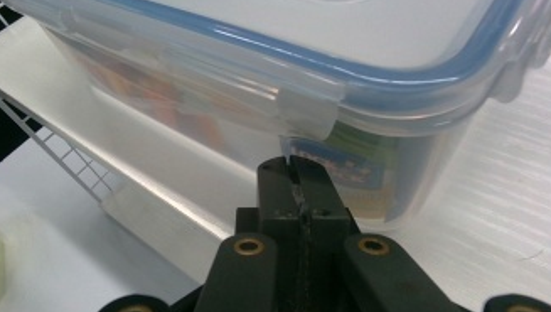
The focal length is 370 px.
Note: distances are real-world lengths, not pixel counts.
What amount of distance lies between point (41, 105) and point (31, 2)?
0.188 ft

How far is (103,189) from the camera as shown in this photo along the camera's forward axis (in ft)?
1.34

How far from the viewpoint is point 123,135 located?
175 millimetres

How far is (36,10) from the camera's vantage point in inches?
6.09

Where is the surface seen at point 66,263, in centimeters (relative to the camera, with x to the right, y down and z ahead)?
(-21.4, 11.1, 36.0)

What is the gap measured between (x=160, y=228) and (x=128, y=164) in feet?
0.71

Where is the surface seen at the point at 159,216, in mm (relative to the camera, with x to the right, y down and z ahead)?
(-119, 62, 367)

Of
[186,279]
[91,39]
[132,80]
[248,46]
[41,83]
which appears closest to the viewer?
[248,46]

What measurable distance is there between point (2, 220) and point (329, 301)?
0.47 metres

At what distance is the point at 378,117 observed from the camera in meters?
0.08

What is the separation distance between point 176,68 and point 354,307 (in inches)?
2.99

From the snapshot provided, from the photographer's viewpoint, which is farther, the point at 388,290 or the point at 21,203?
the point at 21,203

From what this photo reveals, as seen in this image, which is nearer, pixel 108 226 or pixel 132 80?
pixel 132 80

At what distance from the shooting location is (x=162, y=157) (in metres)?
0.16

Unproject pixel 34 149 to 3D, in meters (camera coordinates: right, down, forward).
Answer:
(-0.322, -0.009, 0.472)

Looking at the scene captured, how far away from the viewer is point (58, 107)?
19.1 centimetres

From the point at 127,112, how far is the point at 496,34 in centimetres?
16.4

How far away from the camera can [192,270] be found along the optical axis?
330mm

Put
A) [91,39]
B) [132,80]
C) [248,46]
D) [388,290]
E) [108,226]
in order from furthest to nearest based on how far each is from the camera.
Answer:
[108,226] > [132,80] > [91,39] > [248,46] > [388,290]

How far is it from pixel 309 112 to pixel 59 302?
36.4 centimetres

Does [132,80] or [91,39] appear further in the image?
[132,80]

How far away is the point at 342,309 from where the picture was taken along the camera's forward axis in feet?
0.24

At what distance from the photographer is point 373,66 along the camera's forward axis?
0.258 ft
